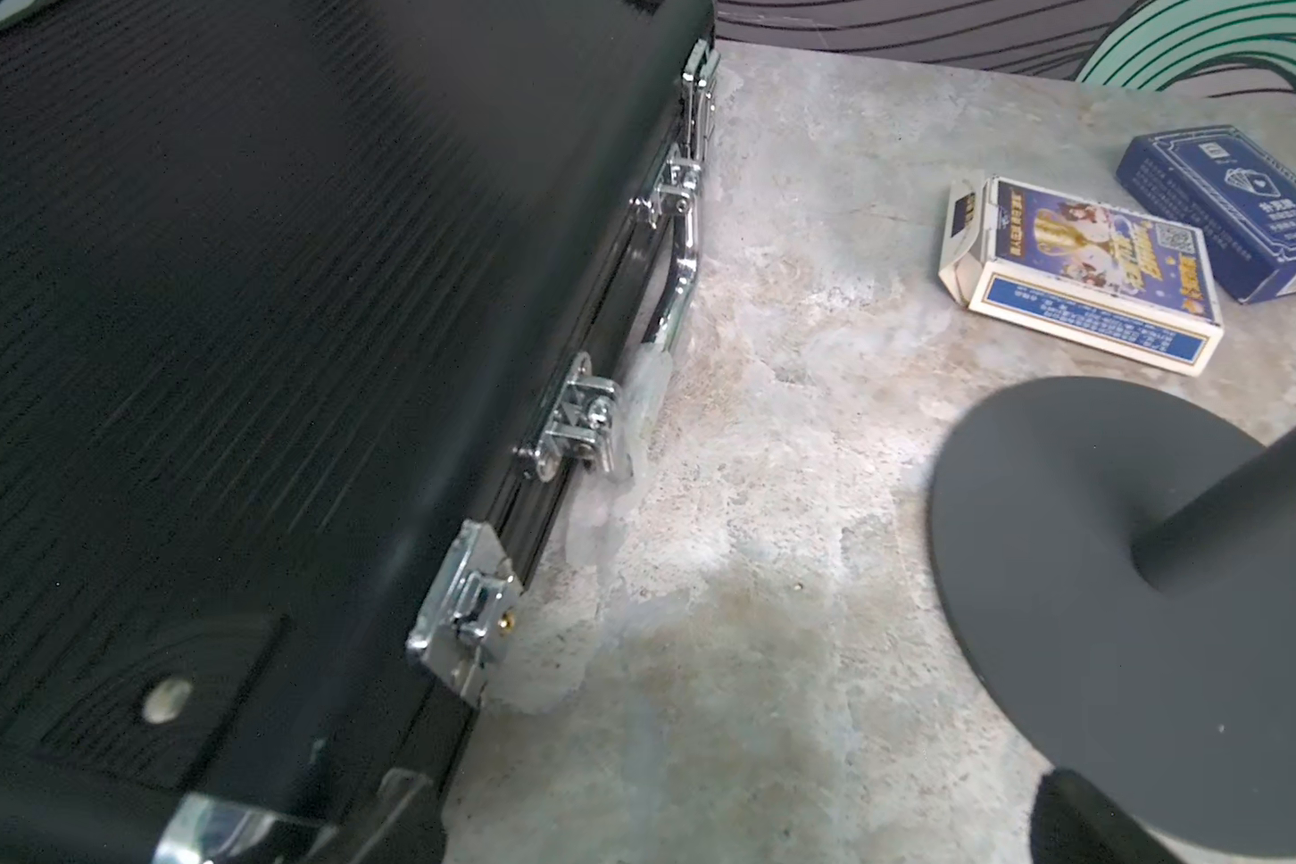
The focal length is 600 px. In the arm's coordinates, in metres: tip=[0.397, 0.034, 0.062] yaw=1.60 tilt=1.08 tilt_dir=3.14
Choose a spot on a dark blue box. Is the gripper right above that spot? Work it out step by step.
Dark blue box: at (1252, 211)
Where the gripper would land: (722, 828)
Error right in the image ≈ 0.225 m
Error up in the image ≈ 0.213 m
Image right, in the arm's axes = (cos(yaw), sin(yaw)) = (cos(1.60), sin(1.60)) = (-0.029, 1.000)
Image up, in the arm's axes = (-sin(yaw), cos(yaw)) = (-1.000, -0.029)
Move = error right · image right + error up · image up = 0.225 · (-0.029, 1.000) + 0.213 · (-1.000, -0.029) = (-0.220, 0.219) m
Goal = tip + move = (0.397, 0.034) + (-0.220, 0.219) = (0.177, 0.253) m
Distance to move = √((-0.220)² + 0.219²) = 0.310 m
Lined up (within 0.02 m)? 0.310 ≥ 0.02, so no
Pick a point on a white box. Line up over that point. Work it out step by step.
White box: at (1084, 276)
Where the gripper would land: (722, 828)
Error right in the image ≈ 0.136 m
Error up in the image ≈ 0.169 m
Image right, in the arm's axes = (cos(yaw), sin(yaw)) = (cos(1.60), sin(1.60)) = (-0.029, 1.000)
Image up, in the arm's axes = (-sin(yaw), cos(yaw)) = (-1.000, -0.029)
Move = error right · image right + error up · image up = 0.136 · (-0.029, 1.000) + 0.169 · (-1.000, -0.029) = (-0.173, 0.131) m
Goal = tip + move = (0.397, 0.034) + (-0.173, 0.131) = (0.224, 0.165) m
Distance to move = √((-0.173)² + 0.131²) = 0.217 m
Lined up before moving (within 0.02 m)? 0.217 ≥ 0.02, so no
